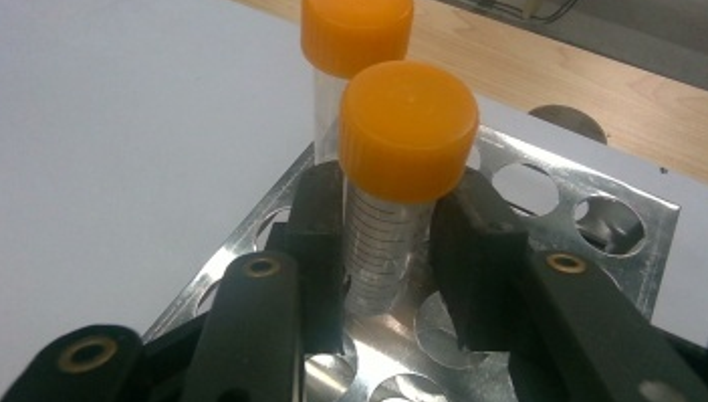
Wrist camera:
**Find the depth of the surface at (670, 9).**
1.464 m.

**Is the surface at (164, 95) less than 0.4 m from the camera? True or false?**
True.

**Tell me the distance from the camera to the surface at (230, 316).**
0.062 m.

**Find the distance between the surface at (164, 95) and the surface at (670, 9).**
1.788 m.

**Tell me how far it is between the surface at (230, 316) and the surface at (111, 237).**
0.167 m.

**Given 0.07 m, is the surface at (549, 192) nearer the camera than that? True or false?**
False.

